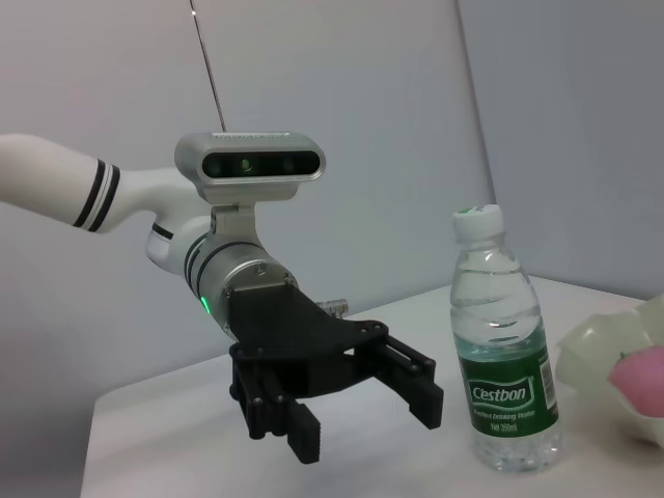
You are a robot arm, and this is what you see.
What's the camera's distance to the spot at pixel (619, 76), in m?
I'd estimate 0.658 metres.
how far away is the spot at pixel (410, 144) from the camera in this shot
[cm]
90.2 centimetres.
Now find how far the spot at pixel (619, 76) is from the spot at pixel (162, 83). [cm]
roughly 53.3 centimetres
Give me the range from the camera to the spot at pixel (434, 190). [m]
About 0.921 metres.
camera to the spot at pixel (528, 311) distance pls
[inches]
Around 16.1 inches.
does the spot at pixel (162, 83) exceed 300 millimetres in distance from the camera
yes
